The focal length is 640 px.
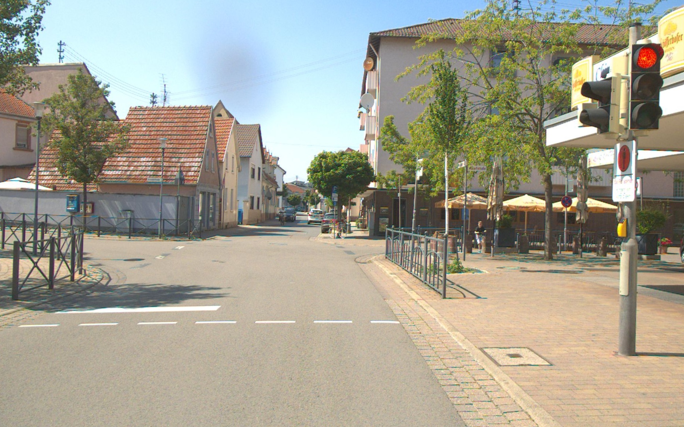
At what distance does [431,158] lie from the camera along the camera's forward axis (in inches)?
942

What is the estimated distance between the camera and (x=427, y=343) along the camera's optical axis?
23.2ft

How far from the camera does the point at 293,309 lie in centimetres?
937

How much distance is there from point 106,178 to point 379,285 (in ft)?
99.2

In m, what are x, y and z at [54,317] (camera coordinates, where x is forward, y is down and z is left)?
(9.03, 1.40, 4.04)

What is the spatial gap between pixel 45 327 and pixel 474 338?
538 cm

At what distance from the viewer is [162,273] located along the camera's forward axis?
1616 centimetres

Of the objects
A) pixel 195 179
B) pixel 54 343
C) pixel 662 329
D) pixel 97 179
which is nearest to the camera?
pixel 54 343

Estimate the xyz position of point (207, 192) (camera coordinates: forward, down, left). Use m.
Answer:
(40.53, -1.28, 8.53)

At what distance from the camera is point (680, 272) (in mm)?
15470

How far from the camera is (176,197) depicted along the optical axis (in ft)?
109

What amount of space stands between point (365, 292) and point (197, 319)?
398 centimetres

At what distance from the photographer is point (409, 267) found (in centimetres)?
1622

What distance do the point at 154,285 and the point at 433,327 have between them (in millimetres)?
7386

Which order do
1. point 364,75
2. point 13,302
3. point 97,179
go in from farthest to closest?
1. point 364,75
2. point 97,179
3. point 13,302

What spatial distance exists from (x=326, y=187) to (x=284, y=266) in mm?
20492

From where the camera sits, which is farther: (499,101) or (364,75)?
(364,75)

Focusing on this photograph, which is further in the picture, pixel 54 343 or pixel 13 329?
pixel 13 329

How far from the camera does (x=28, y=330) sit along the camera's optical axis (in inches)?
313

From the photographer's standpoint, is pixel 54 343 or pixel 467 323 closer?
pixel 54 343

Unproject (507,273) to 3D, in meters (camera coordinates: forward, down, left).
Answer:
(14.62, 1.31, -3.81)

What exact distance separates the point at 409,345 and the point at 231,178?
4244 cm

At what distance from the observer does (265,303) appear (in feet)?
33.3
